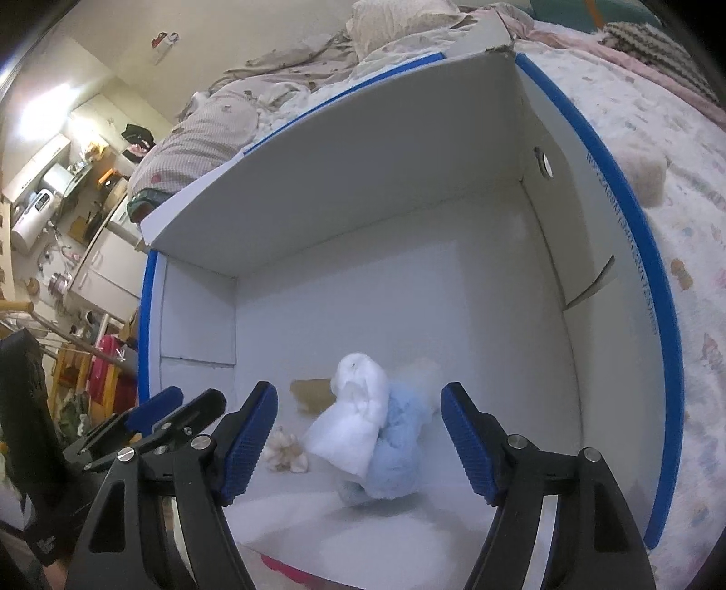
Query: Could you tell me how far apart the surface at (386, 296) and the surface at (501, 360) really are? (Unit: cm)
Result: Close to 10.0cm.
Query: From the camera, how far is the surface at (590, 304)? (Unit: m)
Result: Roughly 0.114m from the viewpoint.
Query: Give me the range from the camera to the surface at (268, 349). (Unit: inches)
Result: Roughly 10.7in from the viewpoint.
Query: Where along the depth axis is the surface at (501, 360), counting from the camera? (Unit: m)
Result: That's 0.170m.
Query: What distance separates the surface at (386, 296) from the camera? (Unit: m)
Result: Roughly 0.219m.
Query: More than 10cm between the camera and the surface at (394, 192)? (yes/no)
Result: yes
